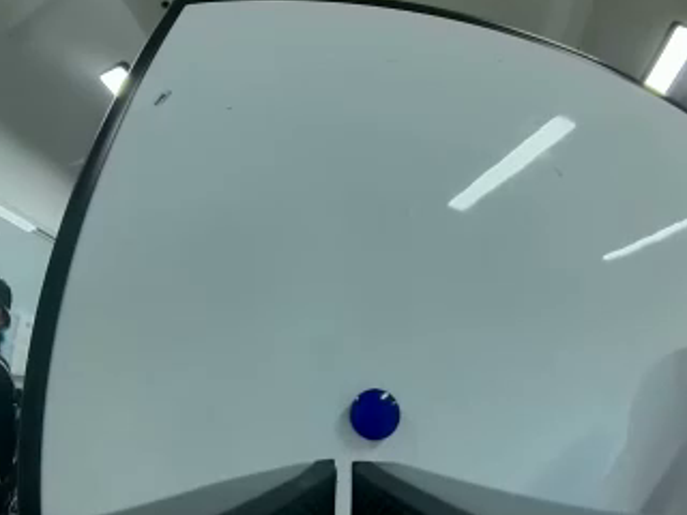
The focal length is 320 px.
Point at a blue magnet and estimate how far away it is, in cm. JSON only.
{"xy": [374, 415], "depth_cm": 18.3}
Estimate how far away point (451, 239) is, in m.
0.233
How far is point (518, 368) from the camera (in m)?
0.206
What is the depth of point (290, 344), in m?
0.200
